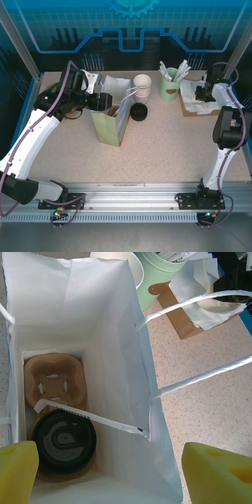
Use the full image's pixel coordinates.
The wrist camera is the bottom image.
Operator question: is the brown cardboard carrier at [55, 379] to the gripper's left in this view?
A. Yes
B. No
A. Yes
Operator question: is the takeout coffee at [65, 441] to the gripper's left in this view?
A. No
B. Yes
B. Yes
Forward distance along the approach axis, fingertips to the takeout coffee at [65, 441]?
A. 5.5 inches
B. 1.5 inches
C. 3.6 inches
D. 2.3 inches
A. 5.5 inches
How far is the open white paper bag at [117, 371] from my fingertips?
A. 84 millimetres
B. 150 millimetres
B. 150 millimetres
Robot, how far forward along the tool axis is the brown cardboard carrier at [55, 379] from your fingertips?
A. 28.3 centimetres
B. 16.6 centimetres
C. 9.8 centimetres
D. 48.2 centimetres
A. 28.3 centimetres
